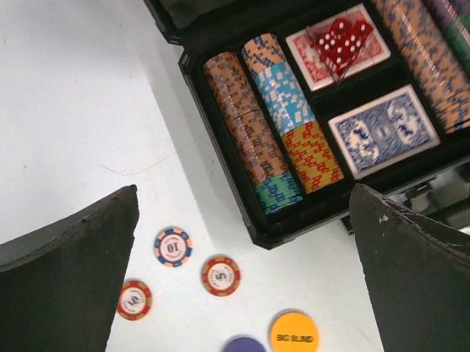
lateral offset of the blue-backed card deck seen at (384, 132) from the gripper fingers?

Right: 13.8cm

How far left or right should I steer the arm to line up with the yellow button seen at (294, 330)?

Right: 4.9cm

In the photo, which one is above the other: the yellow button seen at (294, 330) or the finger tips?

The finger tips

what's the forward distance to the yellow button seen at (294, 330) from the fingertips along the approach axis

1.2cm

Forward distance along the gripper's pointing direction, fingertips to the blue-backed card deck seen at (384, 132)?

16.3cm

